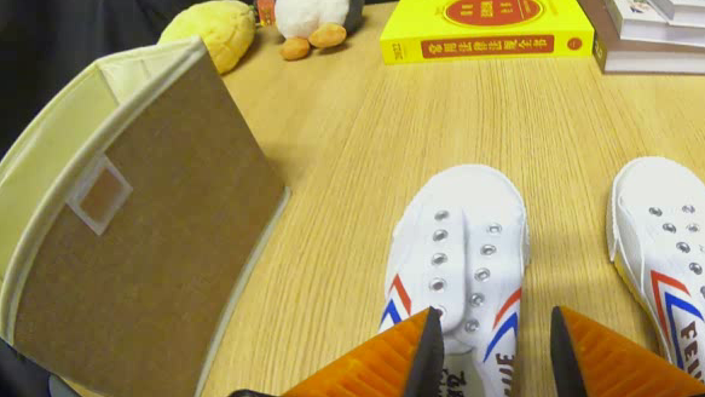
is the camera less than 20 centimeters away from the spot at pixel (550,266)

no

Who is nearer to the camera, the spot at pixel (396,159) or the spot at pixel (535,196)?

In the comparison between the spot at pixel (396,159) and the spot at pixel (535,196), the closer to the camera is the spot at pixel (535,196).

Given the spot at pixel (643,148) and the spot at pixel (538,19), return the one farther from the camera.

Comparing the spot at pixel (538,19) and the spot at pixel (643,148), the more distant object is the spot at pixel (538,19).

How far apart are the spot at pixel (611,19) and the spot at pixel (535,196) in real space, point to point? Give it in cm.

As the crow flies, the spot at pixel (611,19) to the spot at pixel (535,196) is 32.0 centimeters.

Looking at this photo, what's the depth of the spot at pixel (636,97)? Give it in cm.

The distance between the camera and the spot at pixel (636,97) comes out to 32.4 centimeters.

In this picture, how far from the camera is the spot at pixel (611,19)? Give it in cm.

Looking through the camera, the spot at pixel (611,19) is about 36.9 centimeters away.

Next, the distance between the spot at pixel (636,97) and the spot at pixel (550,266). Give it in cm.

From the spot at pixel (636,97) to the spot at pixel (550,266) it is 25.4 centimeters.

